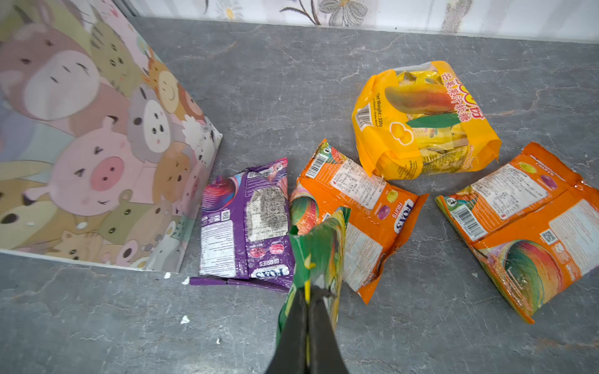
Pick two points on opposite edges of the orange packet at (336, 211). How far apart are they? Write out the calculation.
Real size ~ 13.9 cm
Endpoints: (296, 186), (397, 249)
Size in pixels = sqrt((397 - 296)**2 + (249 - 186)**2) = 119 px
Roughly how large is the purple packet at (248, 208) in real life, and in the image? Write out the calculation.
Real size ~ 13.5 cm
Endpoints: (246, 279), (250, 167)
Size in pixels = sqrt((250 - 246)**2 + (279 - 167)**2) = 112 px
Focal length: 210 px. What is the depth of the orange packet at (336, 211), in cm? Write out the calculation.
Depth = focal length * real size / size in pixels = 210 * 13.9 / 119 = 24.5 cm
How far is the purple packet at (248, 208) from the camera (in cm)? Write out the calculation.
Depth = focal length * real size / size in pixels = 210 * 13.5 / 112 = 25.3 cm
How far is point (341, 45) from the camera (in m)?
0.420
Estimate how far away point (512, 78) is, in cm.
34.1
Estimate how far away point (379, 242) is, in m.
0.242
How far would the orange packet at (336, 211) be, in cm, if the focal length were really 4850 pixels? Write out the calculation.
Depth = focal length * real size / size in pixels = 4850 * 13.9 / 119 = 566.5 cm
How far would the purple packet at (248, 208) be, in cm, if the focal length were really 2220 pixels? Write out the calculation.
Depth = focal length * real size / size in pixels = 2220 * 13.5 / 112 = 267.6 cm
